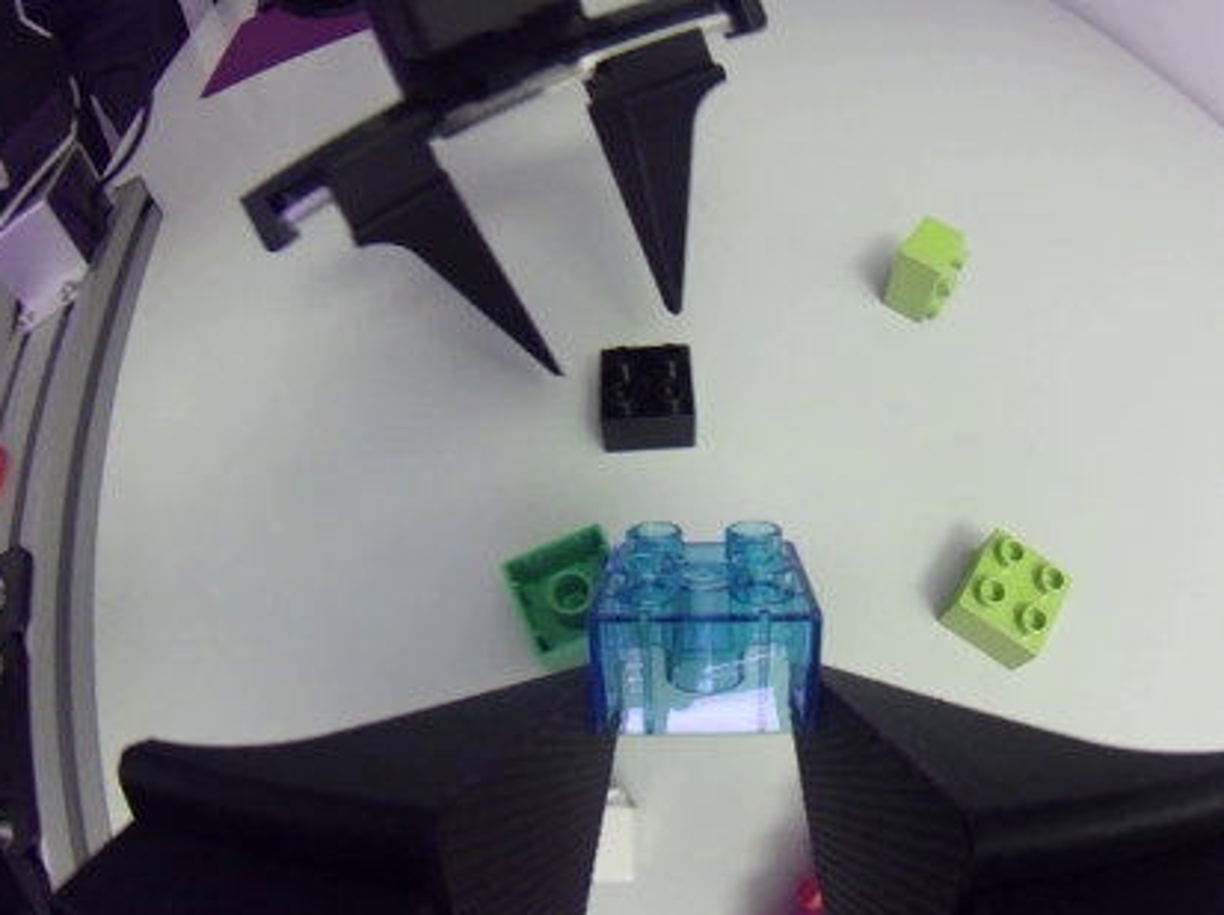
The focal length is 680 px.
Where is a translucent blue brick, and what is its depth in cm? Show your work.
Location: (703, 629)
Opposite edges: (588, 629), (819, 629)
Apparent size = 819 - 588 = 231 px
Real size ≈ 3.2 cm
Distance = focal length × real size / apparent size = 680 × 3.2 / 231 = 9.4 cm
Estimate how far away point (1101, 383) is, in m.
0.258
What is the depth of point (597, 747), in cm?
9.6
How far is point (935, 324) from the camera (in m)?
0.267
